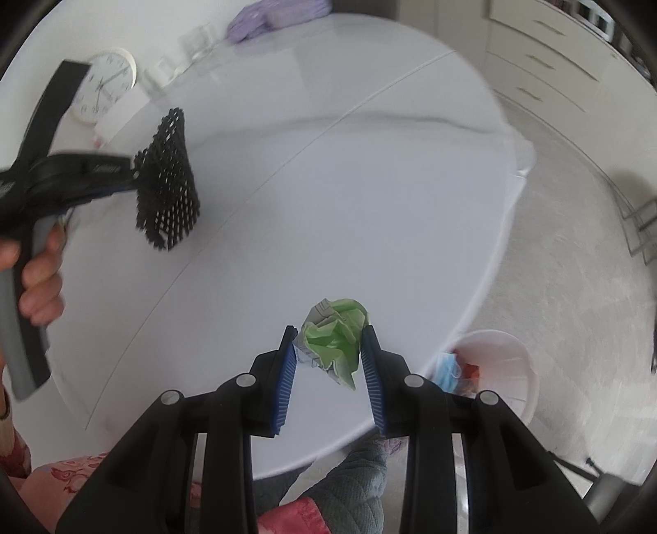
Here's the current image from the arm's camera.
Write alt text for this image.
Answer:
A black two-jawed gripper holds a crumpled green and white wad above a white table.
Give me the range from the camera to the spot at (x=404, y=429). Give it in inches.
Answer:
2.5 in
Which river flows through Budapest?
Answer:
The Danube
Does the gap between the lens and the white bin @ (x=500, y=369) exceed 10 in? Answer yes or no.
Answer:
Yes
the spot at (x=317, y=298) further than 4 in from cam
Answer yes or no.
Answer:
Yes
What is the depth value of the crumpled green paper wad @ (x=335, y=336), in inches?
Answer:
4.3 in
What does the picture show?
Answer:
It is a wide-angle view of a white table in a pale room, with a gripper holding a crumpled wad, a hand on another black device at the left, and a bin on the floor.
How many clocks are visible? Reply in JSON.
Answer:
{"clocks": 1}
